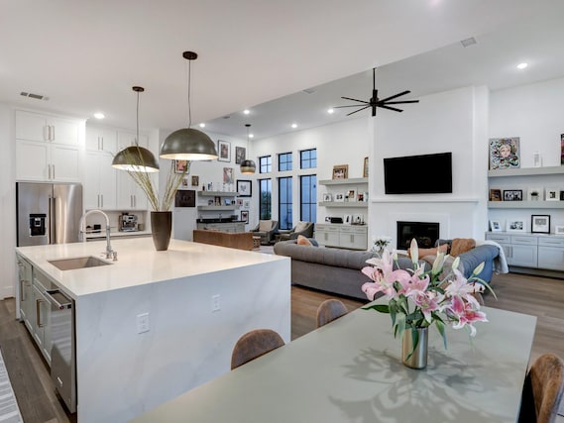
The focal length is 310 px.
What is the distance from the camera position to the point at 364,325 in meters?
1.56

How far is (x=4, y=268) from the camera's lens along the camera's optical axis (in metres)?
4.57

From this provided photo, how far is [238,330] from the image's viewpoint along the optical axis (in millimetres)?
2466

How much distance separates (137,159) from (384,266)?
3.02 meters

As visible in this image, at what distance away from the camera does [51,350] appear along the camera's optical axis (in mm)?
2255

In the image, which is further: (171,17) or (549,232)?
(549,232)

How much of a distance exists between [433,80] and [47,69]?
235 inches

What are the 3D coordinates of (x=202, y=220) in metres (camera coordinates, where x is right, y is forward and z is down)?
(-2.30, 9.01, 0.26)

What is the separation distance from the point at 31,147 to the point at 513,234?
8.56m

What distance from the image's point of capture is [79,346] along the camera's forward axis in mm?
1698

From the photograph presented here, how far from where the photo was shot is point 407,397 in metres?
0.96

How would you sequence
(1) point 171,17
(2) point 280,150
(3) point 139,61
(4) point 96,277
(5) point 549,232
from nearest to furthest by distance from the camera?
(4) point 96,277 < (1) point 171,17 < (3) point 139,61 < (5) point 549,232 < (2) point 280,150

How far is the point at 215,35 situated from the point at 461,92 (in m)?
5.33

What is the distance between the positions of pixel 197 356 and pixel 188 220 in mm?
5745

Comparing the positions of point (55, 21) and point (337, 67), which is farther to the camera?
point (337, 67)

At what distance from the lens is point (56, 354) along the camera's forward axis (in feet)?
6.76

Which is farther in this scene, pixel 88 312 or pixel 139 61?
pixel 139 61

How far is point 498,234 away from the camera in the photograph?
6180 millimetres

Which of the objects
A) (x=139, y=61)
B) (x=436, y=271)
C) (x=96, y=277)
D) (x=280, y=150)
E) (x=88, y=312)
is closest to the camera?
(x=436, y=271)

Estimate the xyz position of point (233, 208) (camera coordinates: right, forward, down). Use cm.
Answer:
(-154, 982, -10)

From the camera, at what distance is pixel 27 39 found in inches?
111

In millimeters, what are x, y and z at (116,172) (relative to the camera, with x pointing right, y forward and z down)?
(-3277, 6128, -766)

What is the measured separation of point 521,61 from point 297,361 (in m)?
6.29
